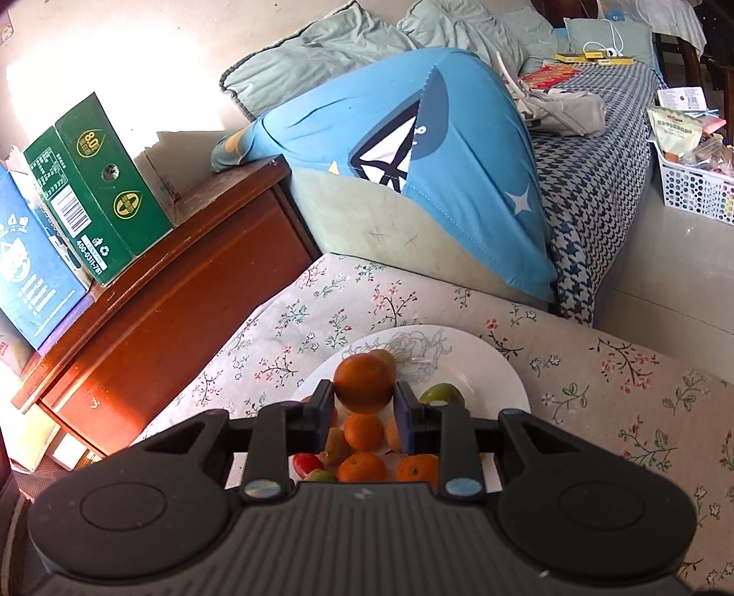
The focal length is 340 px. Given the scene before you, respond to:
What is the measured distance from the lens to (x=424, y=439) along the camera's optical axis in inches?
3.68

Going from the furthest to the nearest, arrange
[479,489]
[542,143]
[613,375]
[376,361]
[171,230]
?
1. [542,143]
2. [171,230]
3. [613,375]
4. [376,361]
5. [479,489]

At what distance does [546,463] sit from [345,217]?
365 millimetres

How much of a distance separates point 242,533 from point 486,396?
210 mm

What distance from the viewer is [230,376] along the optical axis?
38.2 cm

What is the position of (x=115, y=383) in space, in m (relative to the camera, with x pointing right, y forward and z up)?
(-0.317, 0.349, -0.098)

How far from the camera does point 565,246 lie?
29.6 cm

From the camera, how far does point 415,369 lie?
0.902 feet

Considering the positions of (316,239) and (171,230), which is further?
(316,239)

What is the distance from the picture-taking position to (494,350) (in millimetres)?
240

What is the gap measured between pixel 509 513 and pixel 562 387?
0.655 feet

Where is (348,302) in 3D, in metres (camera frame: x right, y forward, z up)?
(-0.014, 0.382, 0.006)

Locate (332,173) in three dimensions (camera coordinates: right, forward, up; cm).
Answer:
(-3.1, 34.4, 14.4)

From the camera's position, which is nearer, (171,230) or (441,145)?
(441,145)

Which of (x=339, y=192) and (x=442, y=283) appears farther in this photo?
(x=339, y=192)

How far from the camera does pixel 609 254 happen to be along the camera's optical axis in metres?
0.460

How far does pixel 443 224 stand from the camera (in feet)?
0.879

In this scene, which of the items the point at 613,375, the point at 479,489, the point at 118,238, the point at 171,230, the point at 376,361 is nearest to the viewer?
the point at 479,489

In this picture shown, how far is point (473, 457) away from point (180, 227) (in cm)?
38.5

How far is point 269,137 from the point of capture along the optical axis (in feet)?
1.285

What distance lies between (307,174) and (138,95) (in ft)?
1.871

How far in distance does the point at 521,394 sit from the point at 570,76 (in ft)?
3.791

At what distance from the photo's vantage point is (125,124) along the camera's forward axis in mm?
546
